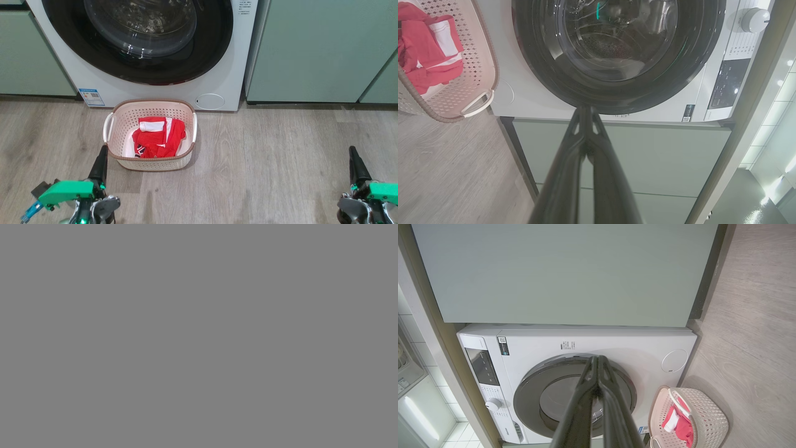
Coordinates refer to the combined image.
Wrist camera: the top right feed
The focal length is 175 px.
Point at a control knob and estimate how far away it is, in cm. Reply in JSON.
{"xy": [755, 20], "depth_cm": 39.9}
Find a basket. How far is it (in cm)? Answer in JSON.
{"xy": [480, 48], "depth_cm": 49.3}
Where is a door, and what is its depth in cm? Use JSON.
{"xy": [698, 38], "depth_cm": 41.5}
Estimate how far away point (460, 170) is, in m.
0.571
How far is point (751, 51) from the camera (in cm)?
46.0
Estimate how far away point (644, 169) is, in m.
0.752
